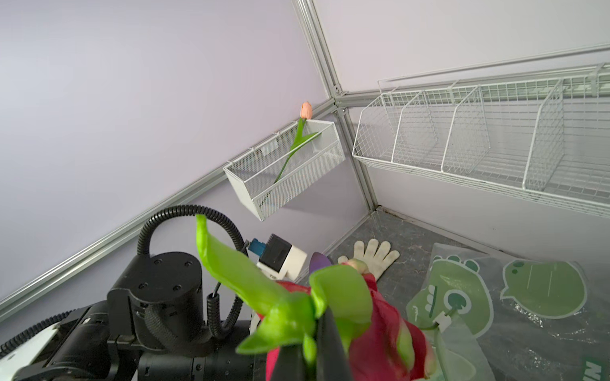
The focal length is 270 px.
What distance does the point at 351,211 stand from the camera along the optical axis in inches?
37.14

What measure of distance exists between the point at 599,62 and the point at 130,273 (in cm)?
59.6

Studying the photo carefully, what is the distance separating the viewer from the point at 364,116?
30.27 inches

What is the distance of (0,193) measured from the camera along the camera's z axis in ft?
1.620

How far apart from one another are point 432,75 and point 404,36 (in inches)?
3.76

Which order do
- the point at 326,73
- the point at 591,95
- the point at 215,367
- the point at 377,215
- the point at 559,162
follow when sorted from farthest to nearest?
the point at 377,215
the point at 326,73
the point at 559,162
the point at 591,95
the point at 215,367

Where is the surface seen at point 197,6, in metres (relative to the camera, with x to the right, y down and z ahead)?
(-0.247, -0.396, 0.592)

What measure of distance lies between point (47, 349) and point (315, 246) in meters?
0.688

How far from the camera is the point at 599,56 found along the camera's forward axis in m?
0.343

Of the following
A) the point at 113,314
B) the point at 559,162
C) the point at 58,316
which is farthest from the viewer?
the point at 559,162

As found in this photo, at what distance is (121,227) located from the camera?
0.598m

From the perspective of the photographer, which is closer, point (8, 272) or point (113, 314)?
point (113, 314)

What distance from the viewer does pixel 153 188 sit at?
0.621 m

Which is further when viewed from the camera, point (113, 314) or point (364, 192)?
point (364, 192)

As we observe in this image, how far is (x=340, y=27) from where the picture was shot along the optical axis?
0.672 metres

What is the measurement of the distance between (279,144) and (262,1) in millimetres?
346

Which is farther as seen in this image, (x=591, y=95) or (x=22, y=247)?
(x=22, y=247)

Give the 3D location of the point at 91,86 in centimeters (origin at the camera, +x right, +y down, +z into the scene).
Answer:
(-42.6, -19.6, 52.7)

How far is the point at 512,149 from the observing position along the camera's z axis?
500 millimetres

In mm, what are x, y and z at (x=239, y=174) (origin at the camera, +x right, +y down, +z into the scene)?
(-169, -41, 696)

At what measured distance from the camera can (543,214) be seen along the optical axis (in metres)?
0.524

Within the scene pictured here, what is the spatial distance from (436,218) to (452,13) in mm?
494
